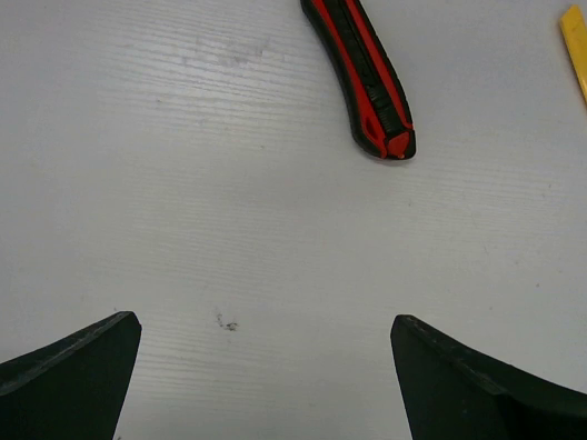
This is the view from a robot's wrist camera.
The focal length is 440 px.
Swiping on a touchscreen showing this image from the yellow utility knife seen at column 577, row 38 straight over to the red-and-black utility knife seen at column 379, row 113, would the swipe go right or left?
Left
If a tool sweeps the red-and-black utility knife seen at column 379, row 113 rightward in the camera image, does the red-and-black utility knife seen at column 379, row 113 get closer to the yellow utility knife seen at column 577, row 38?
Yes
